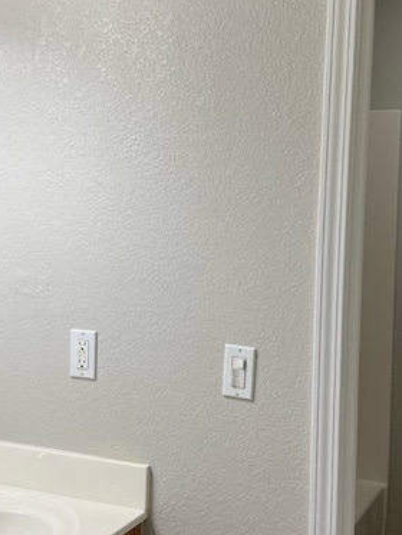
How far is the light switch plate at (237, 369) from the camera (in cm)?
196.0
